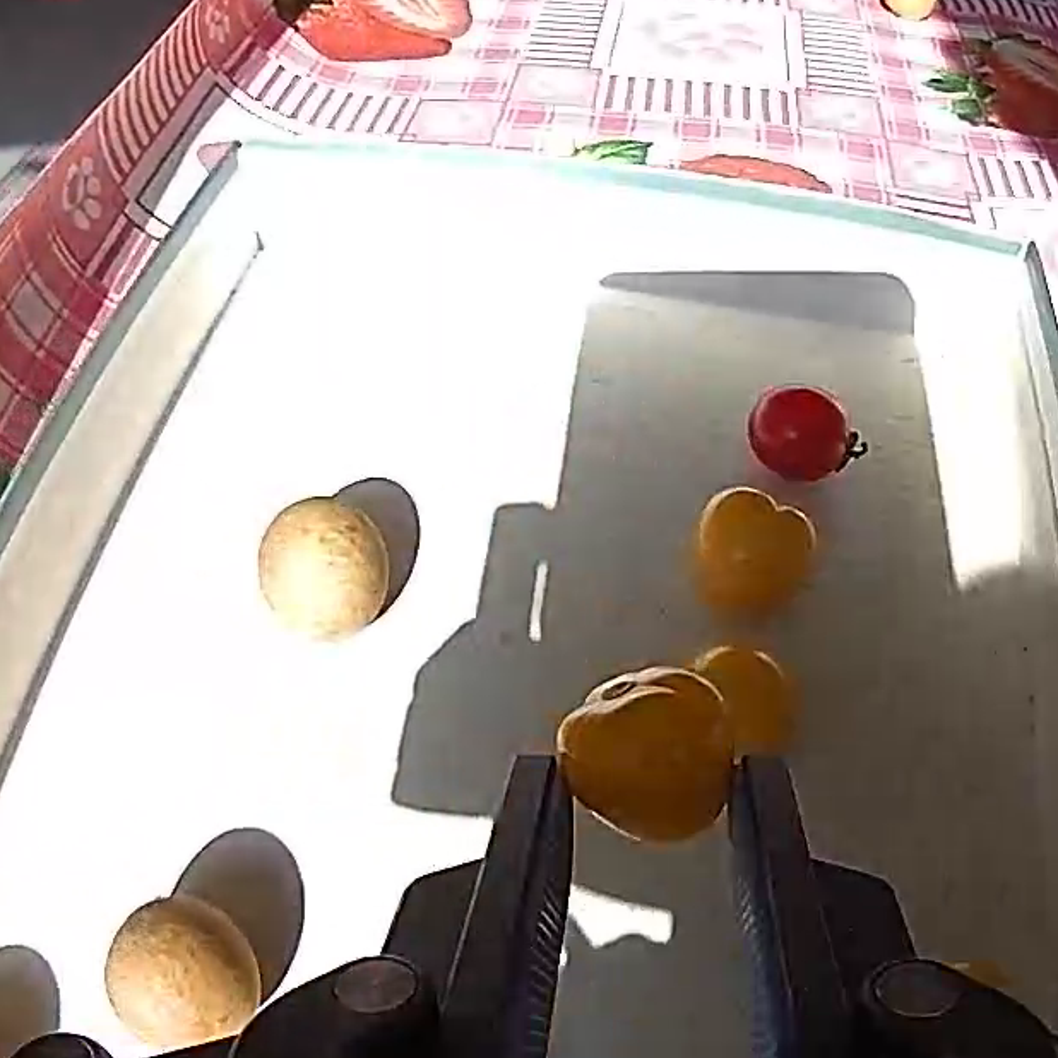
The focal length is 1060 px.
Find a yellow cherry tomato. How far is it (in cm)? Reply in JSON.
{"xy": [644, 747], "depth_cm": 11.8}
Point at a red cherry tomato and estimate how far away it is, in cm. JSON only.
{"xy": [796, 430], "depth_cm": 22.0}
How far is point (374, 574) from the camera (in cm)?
18.9
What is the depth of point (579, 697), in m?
0.195
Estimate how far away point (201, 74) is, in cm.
28.1
